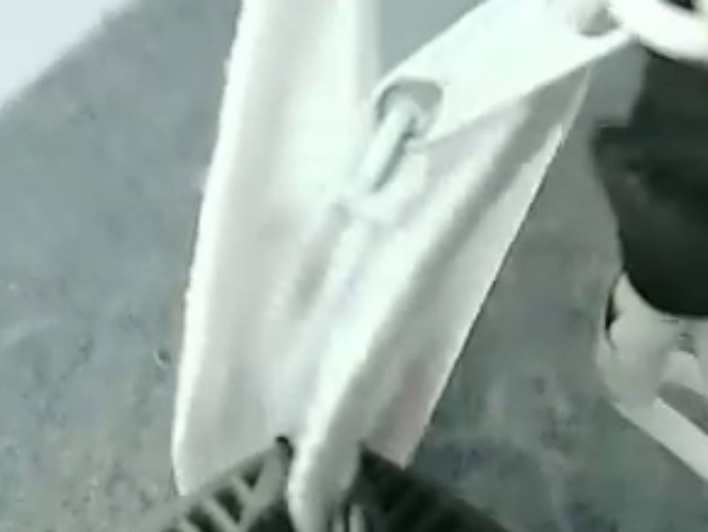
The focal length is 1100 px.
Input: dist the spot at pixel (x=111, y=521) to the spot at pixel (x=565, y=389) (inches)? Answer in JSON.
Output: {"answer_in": 5.1}
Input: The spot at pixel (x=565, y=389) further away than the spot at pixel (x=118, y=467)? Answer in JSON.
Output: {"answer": false}
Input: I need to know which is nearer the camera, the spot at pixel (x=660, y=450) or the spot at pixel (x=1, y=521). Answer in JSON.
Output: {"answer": "spot at pixel (x=660, y=450)"}
